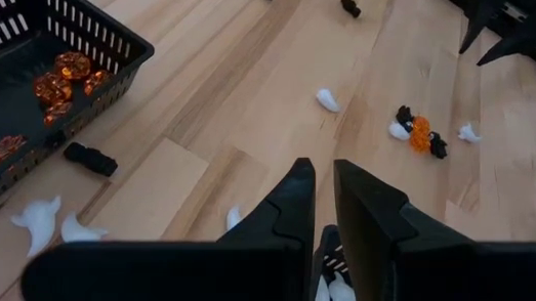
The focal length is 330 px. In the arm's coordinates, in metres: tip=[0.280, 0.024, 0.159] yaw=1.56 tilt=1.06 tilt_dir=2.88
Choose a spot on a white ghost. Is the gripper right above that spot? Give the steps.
White ghost: at (35, 219)
Where the gripper would land: (219, 279)
Offset right in the picture ≈ -0.118 m
Offset up in the picture ≈ 0.021 m
Picture right, in the arm's axes = (cos(yaw), sin(yaw)) = (cos(1.56), sin(1.56)) = (0.011, 1.000)
Picture up, in the arm's axes = (-sin(yaw), cos(yaw)) = (-1.000, 0.011)
Move = offset right · picture right + offset up · picture up = -0.118 · (0.011, 1.000) + 0.021 · (-1.000, 0.011) = (-0.022, -0.118) m
Target = tip + move = (0.280, 0.024) + (-0.022, -0.118) = (0.258, -0.094) m
Length of the move = √((-0.022)² + (-0.118)²) = 0.120 m
Lined up (within 0.02 m)? 0.120 ≥ 0.02, so no
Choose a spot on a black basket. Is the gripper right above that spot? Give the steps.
Black basket: at (35, 20)
Where the gripper would land: (219, 279)
Offset right in the picture ≈ -0.176 m
Offset up in the picture ≈ 0.164 m
Picture right, in the arm's axes = (cos(yaw), sin(yaw)) = (cos(1.56), sin(1.56)) = (0.011, 1.000)
Picture up, in the arm's axes = (-sin(yaw), cos(yaw)) = (-1.000, 0.011)
Move = offset right · picture right + offset up · picture up = -0.176 · (0.011, 1.000) + 0.164 · (-1.000, 0.011) = (-0.166, -0.174) m
Target = tip + move = (0.280, 0.024) + (-0.166, -0.174) = (0.114, -0.150) m
Length of the move = √((-0.166)² + (-0.174)²) = 0.240 m
Lined up (within 0.02 m)? 0.240 ≥ 0.02, so no
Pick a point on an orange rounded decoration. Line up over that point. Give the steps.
Orange rounded decoration: at (71, 61)
Where the gripper would land: (219, 279)
Offset right in the picture ≈ -0.142 m
Offset up in the picture ≈ 0.138 m
Picture right, in the arm's axes = (cos(yaw), sin(yaw)) = (cos(1.56), sin(1.56)) = (0.011, 1.000)
Picture up, in the arm's axes = (-sin(yaw), cos(yaw)) = (-1.000, 0.011)
Move = offset right · picture right + offset up · picture up = -0.142 · (0.011, 1.000) + 0.138 · (-1.000, 0.011) = (-0.140, -0.140) m
Target = tip + move = (0.280, 0.024) + (-0.140, -0.140) = (0.140, -0.116) m
Length of the move = √((-0.140)² + (-0.140)²) = 0.198 m
Lined up before moving (within 0.02 m)? 0.198 ≥ 0.02, so no
